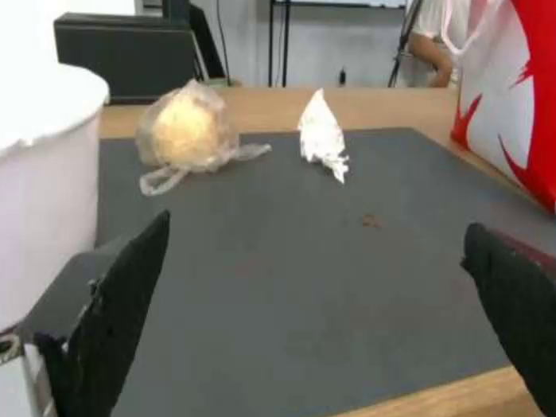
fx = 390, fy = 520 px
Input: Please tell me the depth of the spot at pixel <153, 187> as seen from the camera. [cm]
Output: 39 centimeters
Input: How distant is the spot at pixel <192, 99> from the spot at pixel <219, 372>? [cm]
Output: 27 centimeters
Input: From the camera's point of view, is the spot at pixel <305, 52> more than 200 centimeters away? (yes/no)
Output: Yes
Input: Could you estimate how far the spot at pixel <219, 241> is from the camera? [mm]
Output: 324 millimeters
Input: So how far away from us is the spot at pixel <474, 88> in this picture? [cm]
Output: 49 centimeters
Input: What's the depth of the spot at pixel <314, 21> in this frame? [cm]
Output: 355 centimeters
